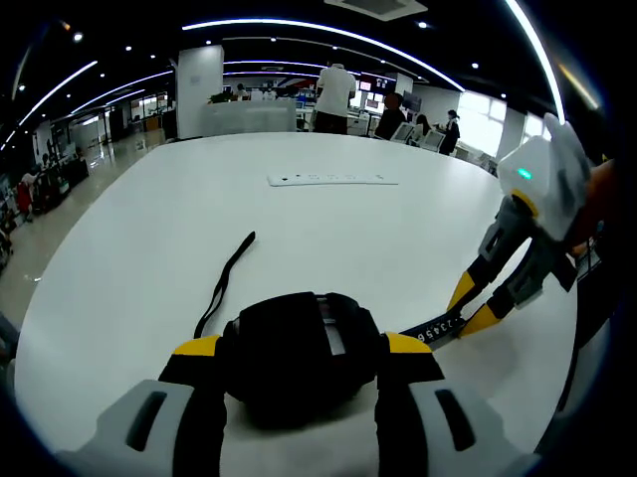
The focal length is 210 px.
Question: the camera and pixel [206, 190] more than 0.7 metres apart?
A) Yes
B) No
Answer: B

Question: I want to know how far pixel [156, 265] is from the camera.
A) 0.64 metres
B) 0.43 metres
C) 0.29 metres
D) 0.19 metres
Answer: D

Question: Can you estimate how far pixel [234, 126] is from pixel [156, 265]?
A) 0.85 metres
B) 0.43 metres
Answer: A

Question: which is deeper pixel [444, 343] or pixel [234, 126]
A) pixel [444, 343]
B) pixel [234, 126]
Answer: B

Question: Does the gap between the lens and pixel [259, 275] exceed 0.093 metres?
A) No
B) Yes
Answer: B

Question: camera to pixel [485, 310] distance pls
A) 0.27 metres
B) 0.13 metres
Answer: B

